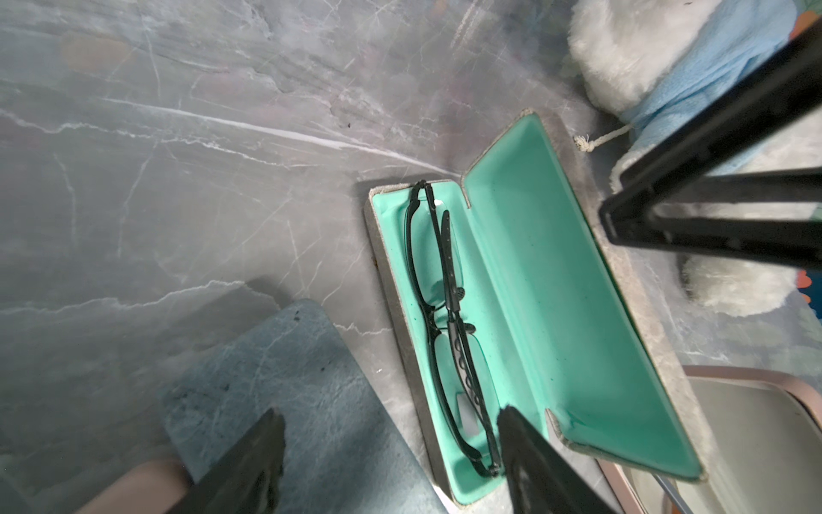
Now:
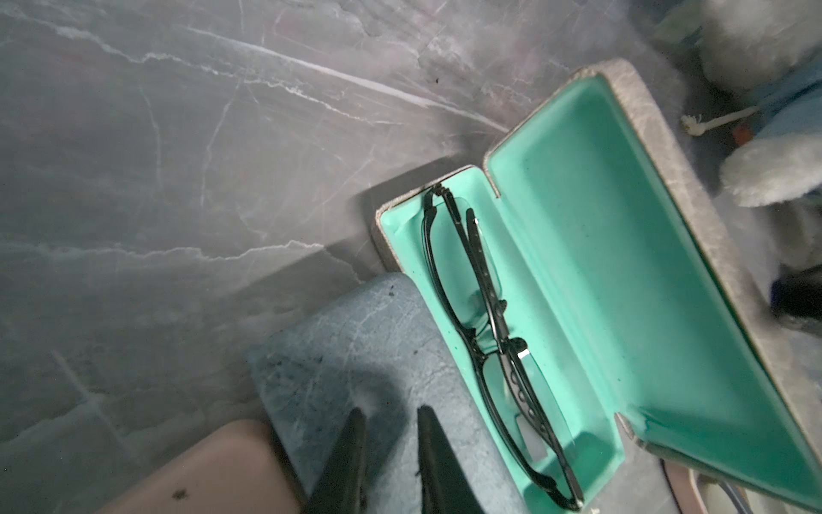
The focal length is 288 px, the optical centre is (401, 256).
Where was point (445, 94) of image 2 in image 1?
[357, 136]
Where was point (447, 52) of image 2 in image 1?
[357, 101]
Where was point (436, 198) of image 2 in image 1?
moved
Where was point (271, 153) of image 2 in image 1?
[189, 203]
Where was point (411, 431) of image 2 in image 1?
[320, 444]
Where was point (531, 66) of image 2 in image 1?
[436, 106]
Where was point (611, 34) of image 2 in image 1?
[505, 75]
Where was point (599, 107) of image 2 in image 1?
moved
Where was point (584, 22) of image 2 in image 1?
[481, 67]
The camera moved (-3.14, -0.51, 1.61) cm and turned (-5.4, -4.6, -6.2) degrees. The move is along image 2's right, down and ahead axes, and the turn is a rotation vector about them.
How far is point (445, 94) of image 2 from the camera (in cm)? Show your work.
In image 1: (357, 136)
Lens distortion: small, but non-square pixels can throw off triangulation
Estimated depth ≈ 17.3 cm
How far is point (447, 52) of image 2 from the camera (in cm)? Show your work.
In image 1: (357, 101)
Lens distortion: small, but non-square pixels can throw off triangulation
Estimated depth ≈ 17.8 cm
